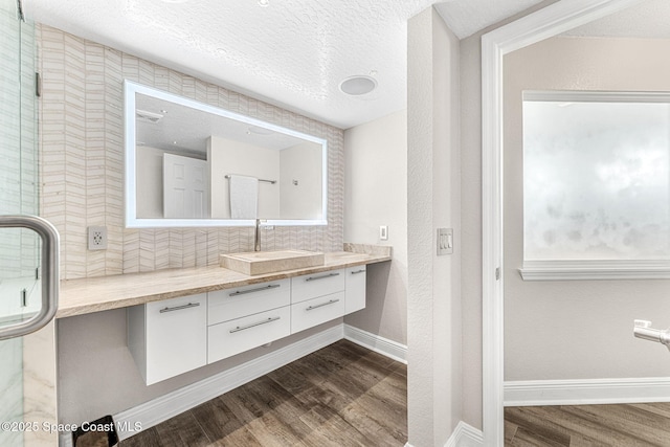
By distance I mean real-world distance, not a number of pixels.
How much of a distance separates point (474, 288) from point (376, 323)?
4.13 feet

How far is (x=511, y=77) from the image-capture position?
5.66 ft

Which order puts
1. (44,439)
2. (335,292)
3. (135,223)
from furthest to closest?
(335,292), (135,223), (44,439)

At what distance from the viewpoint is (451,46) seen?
4.50 ft

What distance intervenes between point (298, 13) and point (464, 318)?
167 cm

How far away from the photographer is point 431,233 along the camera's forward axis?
1213 millimetres

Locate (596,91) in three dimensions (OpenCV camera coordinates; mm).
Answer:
(1567, -791, 1676)

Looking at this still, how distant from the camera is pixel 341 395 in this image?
72.3 inches

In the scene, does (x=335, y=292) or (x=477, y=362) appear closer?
(x=477, y=362)

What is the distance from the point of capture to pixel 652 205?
169 centimetres

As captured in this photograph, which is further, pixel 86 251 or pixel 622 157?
pixel 622 157

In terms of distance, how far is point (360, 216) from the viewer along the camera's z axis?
8.52ft

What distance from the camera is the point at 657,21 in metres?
1.49

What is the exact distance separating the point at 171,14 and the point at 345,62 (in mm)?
889

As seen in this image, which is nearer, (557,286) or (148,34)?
(148,34)

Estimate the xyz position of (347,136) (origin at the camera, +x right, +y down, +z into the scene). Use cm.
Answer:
(12, -84, 271)

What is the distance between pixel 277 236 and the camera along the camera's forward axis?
7.44 ft

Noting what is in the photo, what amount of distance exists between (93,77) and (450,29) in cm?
183

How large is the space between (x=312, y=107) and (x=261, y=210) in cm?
93

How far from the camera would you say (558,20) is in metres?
1.17

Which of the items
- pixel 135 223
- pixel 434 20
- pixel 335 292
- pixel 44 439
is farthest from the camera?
pixel 335 292

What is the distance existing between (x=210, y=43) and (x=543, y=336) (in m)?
2.57

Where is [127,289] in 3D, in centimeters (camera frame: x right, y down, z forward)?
(-91, 29, 123)
